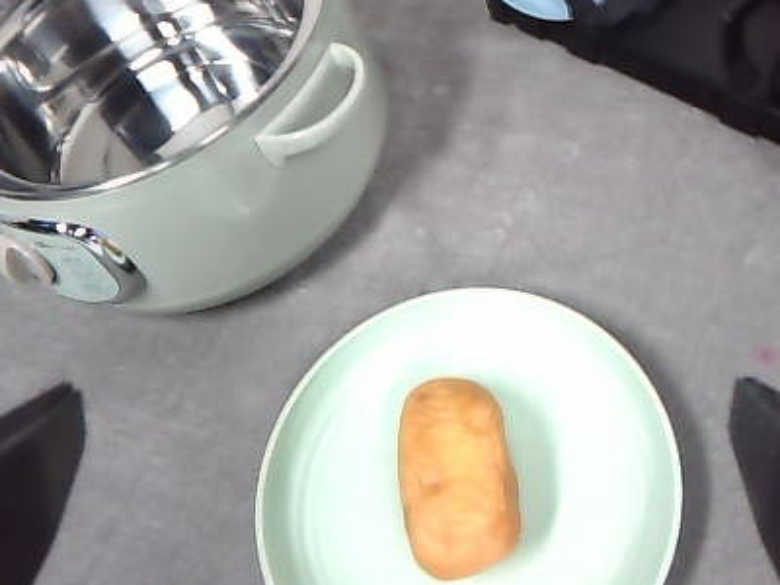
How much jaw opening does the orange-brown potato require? 5.1 cm
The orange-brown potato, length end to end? 8.7 cm
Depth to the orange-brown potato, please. 38.3 cm
